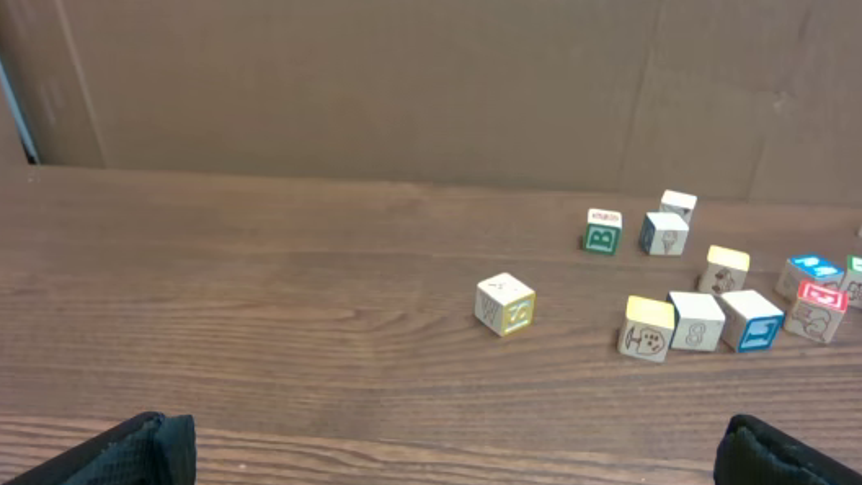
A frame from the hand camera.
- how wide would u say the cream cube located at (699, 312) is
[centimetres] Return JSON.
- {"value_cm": 3}
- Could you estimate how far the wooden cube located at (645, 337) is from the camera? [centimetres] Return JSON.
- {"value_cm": 36}
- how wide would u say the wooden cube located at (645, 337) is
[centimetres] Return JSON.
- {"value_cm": 3}
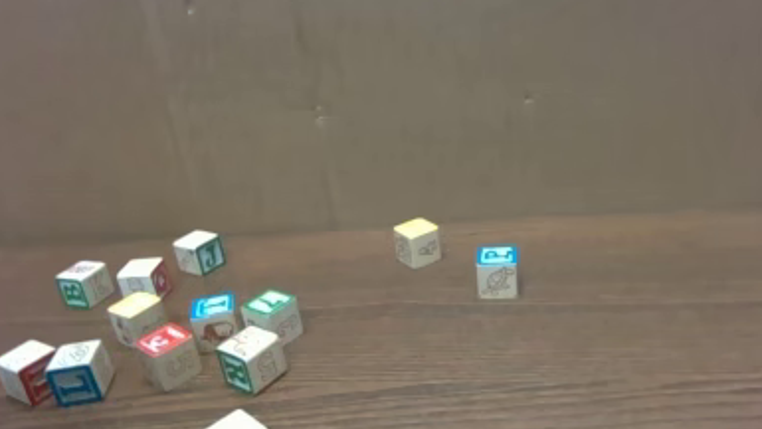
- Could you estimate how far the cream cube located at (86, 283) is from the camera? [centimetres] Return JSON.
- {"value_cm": 54}
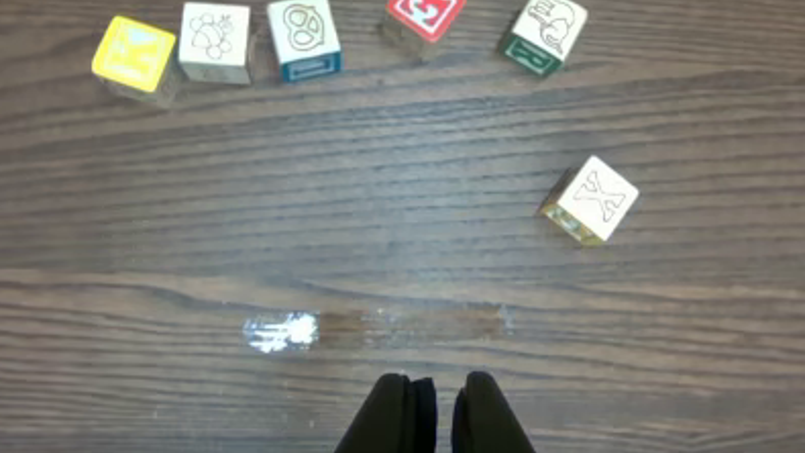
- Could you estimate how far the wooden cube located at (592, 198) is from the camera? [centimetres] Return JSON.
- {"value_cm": 32}
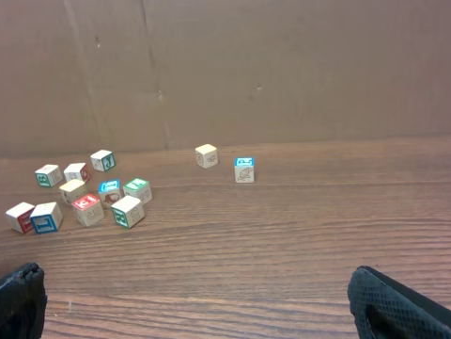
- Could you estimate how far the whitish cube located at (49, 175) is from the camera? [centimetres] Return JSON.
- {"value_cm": 54}
